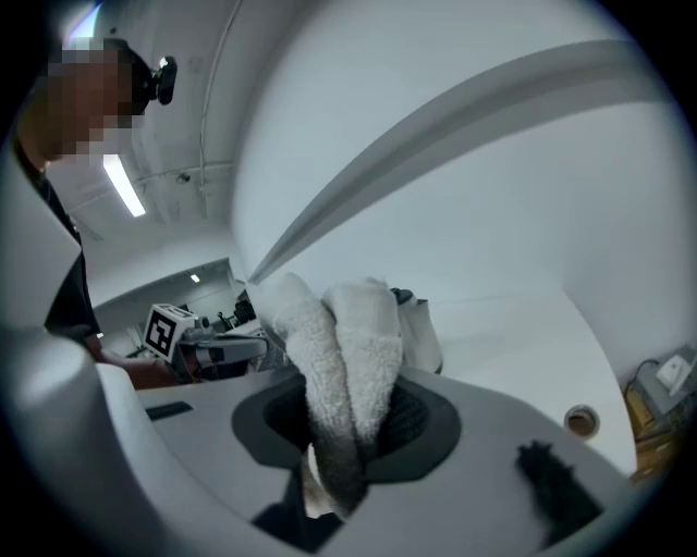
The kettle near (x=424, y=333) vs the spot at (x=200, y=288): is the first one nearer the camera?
Yep.
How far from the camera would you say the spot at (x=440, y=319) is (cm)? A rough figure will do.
Approx. 55 centimetres.
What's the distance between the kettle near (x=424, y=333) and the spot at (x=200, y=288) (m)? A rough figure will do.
Approx. 6.34 metres.
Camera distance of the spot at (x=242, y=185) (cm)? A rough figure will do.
Approx. 170 centimetres.
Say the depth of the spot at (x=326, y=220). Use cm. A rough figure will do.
Approx. 103 centimetres.
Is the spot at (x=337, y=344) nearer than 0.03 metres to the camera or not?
Nope.
